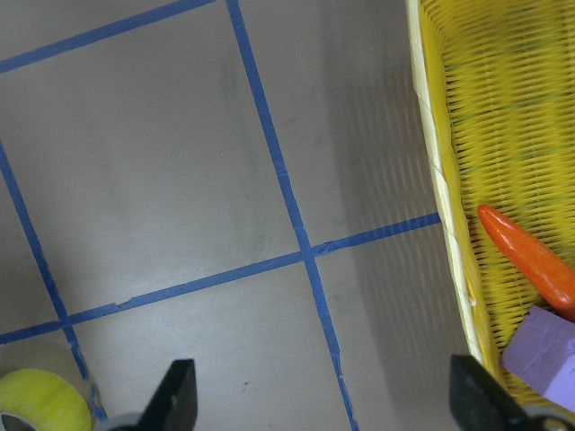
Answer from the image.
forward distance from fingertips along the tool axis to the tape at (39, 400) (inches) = 8
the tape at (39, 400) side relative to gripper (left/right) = left
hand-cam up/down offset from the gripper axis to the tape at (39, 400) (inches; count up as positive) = -5
